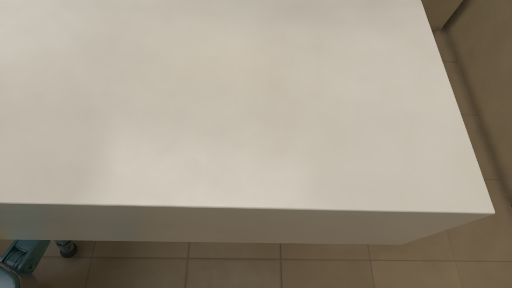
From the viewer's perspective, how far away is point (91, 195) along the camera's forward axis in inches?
10.58

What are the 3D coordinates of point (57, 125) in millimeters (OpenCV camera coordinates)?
(-189, -18, 296)

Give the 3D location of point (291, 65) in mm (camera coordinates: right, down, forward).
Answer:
(40, -89, 353)

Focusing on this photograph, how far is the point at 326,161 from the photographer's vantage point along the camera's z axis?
0.989ft

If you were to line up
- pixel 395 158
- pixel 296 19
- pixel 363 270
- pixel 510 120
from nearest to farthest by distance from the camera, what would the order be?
pixel 395 158, pixel 296 19, pixel 363 270, pixel 510 120

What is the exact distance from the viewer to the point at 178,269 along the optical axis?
0.981 m

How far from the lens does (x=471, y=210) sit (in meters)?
0.291

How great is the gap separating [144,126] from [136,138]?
0.047 feet

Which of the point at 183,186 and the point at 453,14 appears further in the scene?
the point at 453,14

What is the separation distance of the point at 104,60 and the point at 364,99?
0.284 m

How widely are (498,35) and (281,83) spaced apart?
4.495ft

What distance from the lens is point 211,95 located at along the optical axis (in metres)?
0.325

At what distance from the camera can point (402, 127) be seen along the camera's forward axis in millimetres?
326

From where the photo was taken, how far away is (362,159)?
30.6 cm

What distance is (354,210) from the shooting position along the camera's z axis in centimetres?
28.2

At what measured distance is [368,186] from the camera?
0.293m

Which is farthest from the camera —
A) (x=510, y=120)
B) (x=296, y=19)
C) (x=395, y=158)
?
(x=510, y=120)

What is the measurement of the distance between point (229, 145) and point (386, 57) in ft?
0.720

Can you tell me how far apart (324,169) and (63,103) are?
0.864 feet

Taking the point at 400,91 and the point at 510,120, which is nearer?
the point at 400,91

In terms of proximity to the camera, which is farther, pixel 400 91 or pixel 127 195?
pixel 400 91

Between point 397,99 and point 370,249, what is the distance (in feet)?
2.804

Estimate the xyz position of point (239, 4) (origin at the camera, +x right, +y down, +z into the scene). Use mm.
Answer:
(-21, -175, 391)
